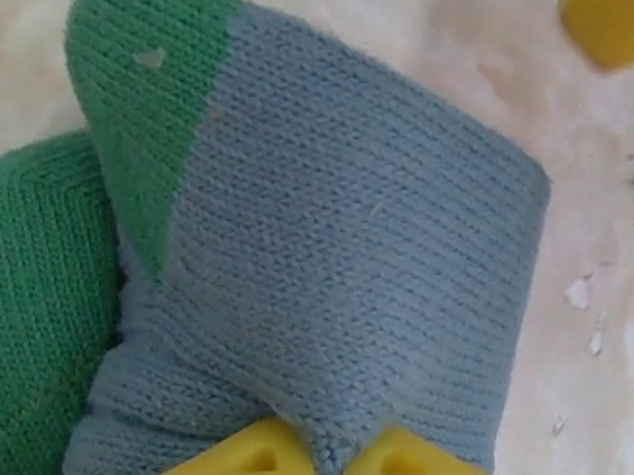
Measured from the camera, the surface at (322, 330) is 8.6 centimeters away.
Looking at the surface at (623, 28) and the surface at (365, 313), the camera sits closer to the surface at (365, 313).
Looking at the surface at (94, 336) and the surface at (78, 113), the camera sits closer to the surface at (94, 336).
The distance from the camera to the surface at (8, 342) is 10.6 centimeters.
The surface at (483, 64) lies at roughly 19.1 centimeters from the camera.
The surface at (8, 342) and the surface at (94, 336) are 1.2 centimeters apart.
